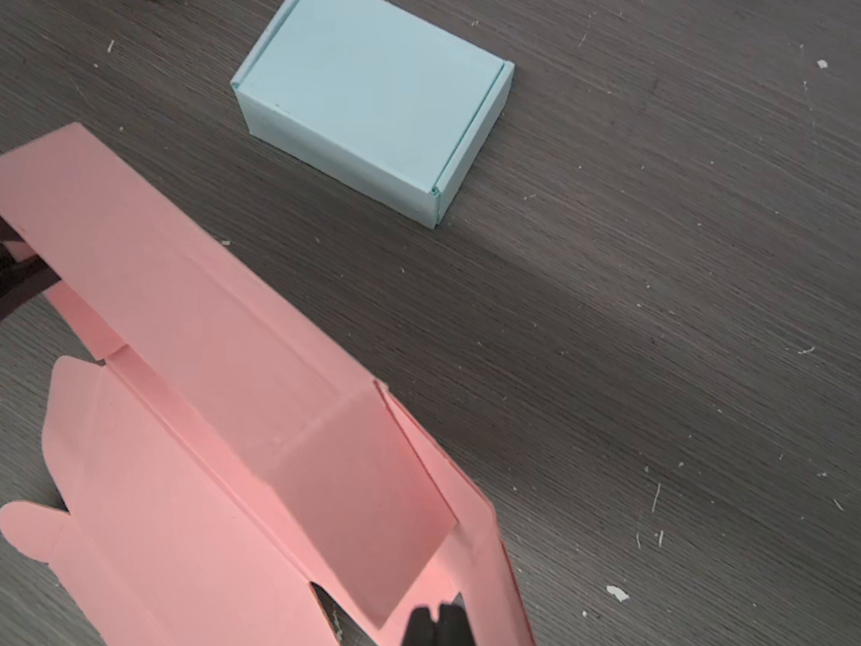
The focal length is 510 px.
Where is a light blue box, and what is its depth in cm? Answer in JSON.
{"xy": [361, 89], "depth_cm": 32.6}
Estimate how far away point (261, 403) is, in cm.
12.7
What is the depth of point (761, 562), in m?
0.301
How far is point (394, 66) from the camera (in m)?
0.329
